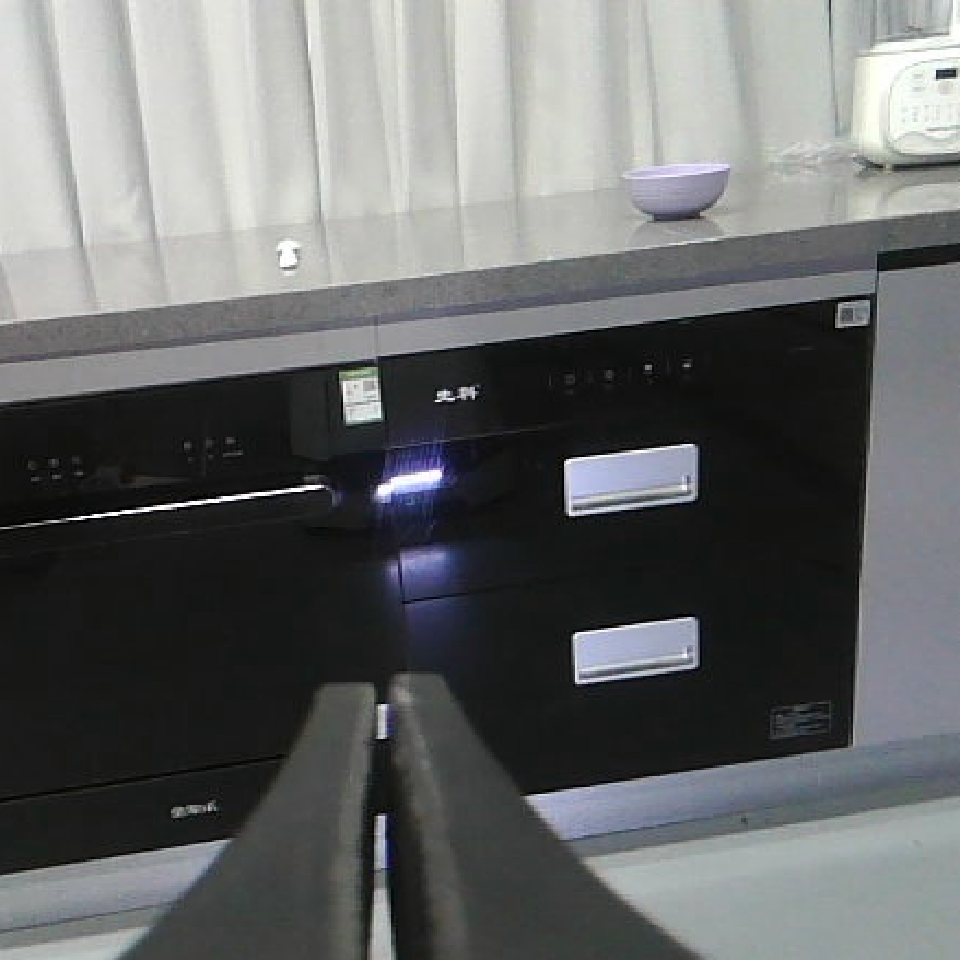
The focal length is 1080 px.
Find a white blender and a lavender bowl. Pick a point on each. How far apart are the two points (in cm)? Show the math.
White blender: at (930, 86), depth ≈ 155.4 cm
Lavender bowl: at (674, 189), depth ≈ 133.8 cm
Offset across the image ≈ 46.8 cm
Depth offset = 155.4 - 133.8 = 21.6 cm
Total distance = √(offset across the image² + depth offset²) = √(46.8² + 21.6²) = 51.5 cm
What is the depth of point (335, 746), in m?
0.098
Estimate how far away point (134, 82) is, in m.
1.698
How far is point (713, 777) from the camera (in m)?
1.494
